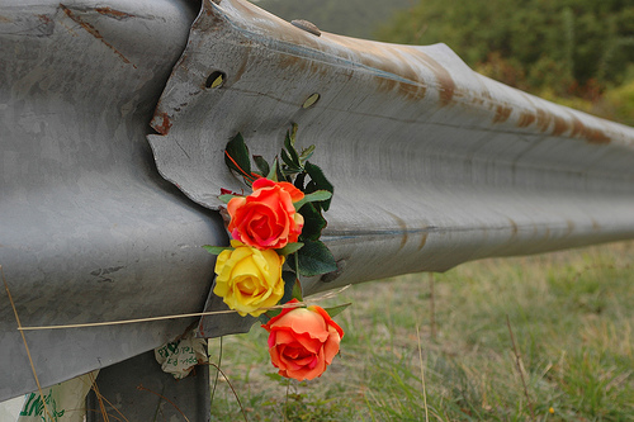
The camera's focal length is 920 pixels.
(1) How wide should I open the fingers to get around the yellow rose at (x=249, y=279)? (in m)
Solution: 0.067
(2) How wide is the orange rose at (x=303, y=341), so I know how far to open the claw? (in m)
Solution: 0.071
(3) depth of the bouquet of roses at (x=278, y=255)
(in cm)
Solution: 85.6
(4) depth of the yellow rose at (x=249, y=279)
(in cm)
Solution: 82.0
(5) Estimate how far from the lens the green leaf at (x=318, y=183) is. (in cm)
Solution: 93.6
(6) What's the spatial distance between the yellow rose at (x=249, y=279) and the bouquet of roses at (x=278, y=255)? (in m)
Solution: 0.048
